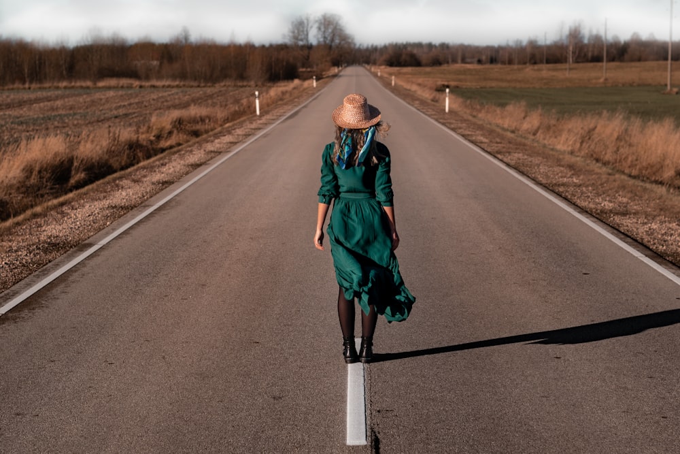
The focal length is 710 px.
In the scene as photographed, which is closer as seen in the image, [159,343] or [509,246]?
[159,343]

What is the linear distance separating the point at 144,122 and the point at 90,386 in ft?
87.7

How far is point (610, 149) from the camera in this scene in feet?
60.6

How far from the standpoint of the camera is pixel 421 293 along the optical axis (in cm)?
657

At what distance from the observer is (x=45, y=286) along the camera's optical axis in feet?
22.9

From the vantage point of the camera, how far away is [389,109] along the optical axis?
32.9m

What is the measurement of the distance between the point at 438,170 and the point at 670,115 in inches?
1140

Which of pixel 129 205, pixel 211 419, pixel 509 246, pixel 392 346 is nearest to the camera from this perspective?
pixel 211 419

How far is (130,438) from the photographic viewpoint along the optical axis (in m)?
3.92

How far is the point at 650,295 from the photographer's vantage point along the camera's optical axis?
648 centimetres

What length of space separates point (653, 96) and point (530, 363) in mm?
61628

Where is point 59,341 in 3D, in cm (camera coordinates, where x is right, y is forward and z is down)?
(-218, 547, 89)

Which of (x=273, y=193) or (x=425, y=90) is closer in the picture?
(x=273, y=193)

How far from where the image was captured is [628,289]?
6656 mm

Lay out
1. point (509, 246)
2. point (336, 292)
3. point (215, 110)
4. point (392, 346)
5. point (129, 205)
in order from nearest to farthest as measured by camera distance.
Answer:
point (392, 346) → point (336, 292) → point (509, 246) → point (129, 205) → point (215, 110)

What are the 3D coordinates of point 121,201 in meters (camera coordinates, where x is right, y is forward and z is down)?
(-3.60, 11.62, -0.41)

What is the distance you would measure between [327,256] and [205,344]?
9.65 feet

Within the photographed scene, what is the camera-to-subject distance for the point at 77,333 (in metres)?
5.62

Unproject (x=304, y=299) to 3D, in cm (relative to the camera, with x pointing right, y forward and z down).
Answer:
(-33, 646, 66)

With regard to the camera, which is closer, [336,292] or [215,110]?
[336,292]

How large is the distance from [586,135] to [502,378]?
17.5 meters

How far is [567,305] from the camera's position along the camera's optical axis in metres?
6.23

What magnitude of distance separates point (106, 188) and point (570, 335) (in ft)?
32.6
